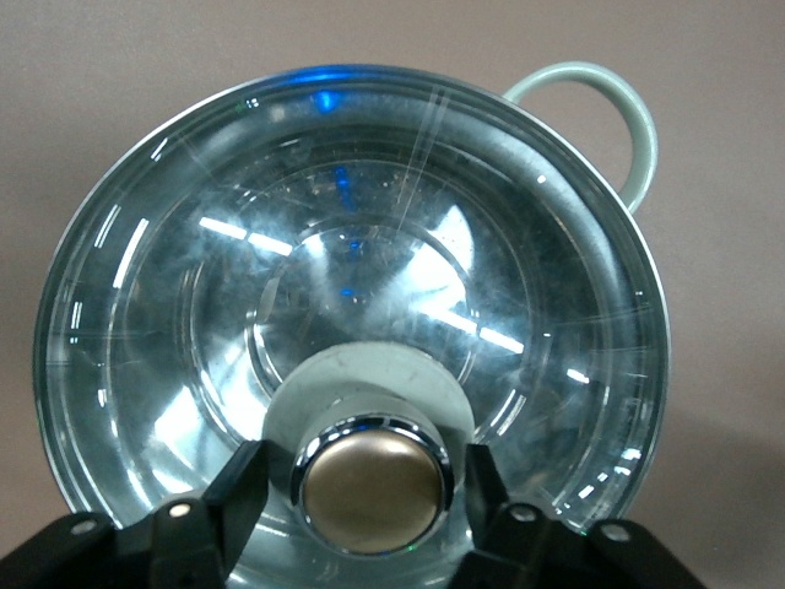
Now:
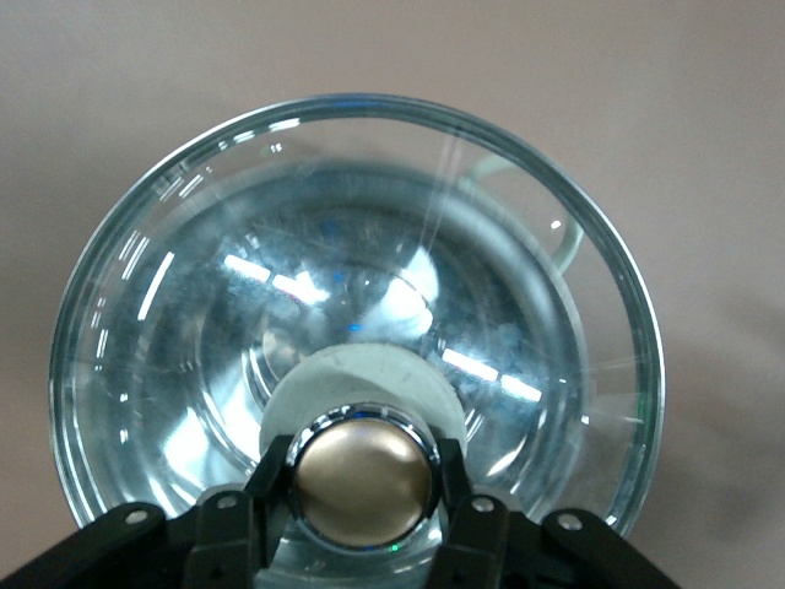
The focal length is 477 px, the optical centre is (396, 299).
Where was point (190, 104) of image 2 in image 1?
[176, 42]
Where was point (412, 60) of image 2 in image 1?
out of view
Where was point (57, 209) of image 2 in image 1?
[32, 169]
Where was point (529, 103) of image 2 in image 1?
[573, 27]
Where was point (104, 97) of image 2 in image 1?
[77, 36]
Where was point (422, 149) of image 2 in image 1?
hidden
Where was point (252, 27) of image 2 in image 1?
out of view
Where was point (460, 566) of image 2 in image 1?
on the gripper
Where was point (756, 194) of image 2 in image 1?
out of view
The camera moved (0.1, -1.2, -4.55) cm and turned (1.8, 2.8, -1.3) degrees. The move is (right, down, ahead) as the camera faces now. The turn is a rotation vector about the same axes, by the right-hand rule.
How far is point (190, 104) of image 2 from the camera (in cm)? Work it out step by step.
Match in image 1: (176, 42)
Lens distortion: small
With the camera's turn undone = (176, 42) rotated by (-1.8, -2.8, 1.3) degrees = (157, 50)
Parallax in y = 50 - 104 = -54 px
Pixels from centre = 50 - 299 = -249 px
Depth = (focal length * move down - pixels from centre * move ahead) / parallax = (477 * (-1.2) - (-249) * (-4.55)) / (-54) = (-572.4 - 1132.95) / (-54) = -1705.35 / (-54) = 31.6 cm
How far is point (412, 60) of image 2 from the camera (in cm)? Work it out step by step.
Match in image 1: out of view, so can't triangulate
Depth by eye ≈ 32.6 cm
